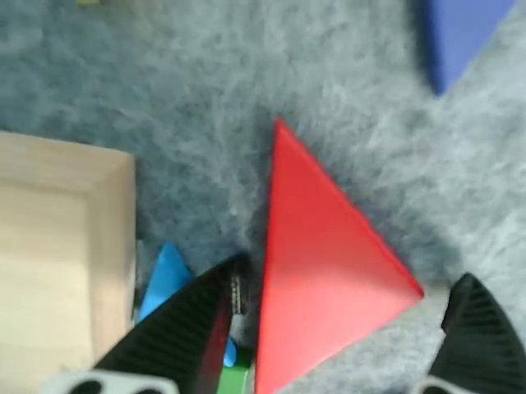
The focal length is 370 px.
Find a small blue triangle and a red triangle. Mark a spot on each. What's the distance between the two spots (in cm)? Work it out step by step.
Small blue triangle: pixel (459, 26), depth ≈ 7.9 cm
Red triangle: pixel (334, 285), depth ≈ 10.7 cm
Difference across the image ≈ 6.5 cm
Depth difference = 10.7 − 7.9 = 2.8 cm
Total distance = √(difference across the image² + depth difference²) = √(6.5² + 2.8²) = 7.1 cm
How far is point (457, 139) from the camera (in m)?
0.097
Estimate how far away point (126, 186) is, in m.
0.098
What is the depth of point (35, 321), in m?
0.124
